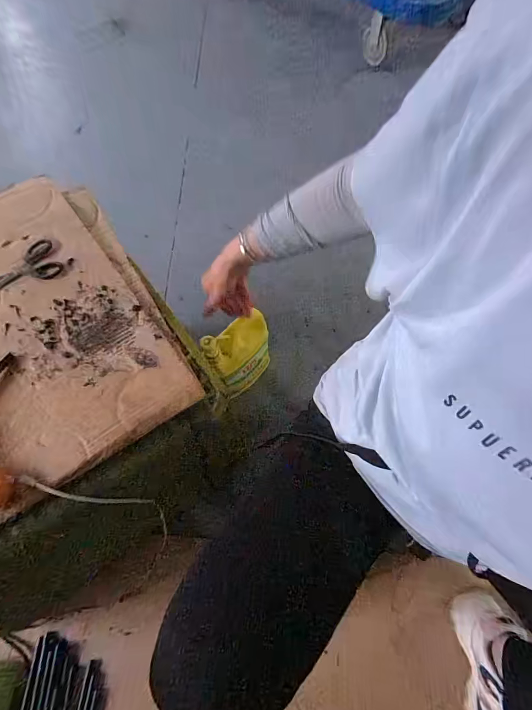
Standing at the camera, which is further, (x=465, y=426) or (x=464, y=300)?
(x=465, y=426)

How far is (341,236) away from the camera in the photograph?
0.421 m

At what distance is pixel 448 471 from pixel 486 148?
19.9 cm

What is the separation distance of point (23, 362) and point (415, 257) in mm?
528

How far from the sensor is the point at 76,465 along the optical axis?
0.432m

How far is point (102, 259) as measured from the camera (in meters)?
0.591

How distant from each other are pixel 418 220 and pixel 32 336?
54.0 centimetres

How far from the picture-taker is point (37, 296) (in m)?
0.553

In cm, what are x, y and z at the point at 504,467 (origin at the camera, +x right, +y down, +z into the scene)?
(14.8, 7.1, 20.9)

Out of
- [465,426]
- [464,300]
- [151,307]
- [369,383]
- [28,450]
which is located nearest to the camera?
[464,300]

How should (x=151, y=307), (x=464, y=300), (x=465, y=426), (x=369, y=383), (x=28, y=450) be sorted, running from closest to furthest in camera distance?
(x=464, y=300) → (x=465, y=426) → (x=369, y=383) → (x=28, y=450) → (x=151, y=307)

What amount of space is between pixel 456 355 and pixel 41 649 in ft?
2.863

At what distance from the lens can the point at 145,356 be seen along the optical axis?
499 mm

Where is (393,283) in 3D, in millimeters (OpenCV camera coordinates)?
(103, -56, 282)

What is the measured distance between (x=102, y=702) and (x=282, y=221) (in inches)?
36.52

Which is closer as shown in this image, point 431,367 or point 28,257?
point 431,367

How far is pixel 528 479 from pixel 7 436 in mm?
568

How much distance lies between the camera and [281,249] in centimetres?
47.2

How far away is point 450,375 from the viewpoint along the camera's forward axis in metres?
0.220

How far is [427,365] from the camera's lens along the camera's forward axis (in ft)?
0.778

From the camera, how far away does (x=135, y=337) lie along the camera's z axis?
20.25 inches

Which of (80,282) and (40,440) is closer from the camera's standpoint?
(40,440)

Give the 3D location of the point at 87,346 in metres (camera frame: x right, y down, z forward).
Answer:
(-0.263, -0.009, 0.512)
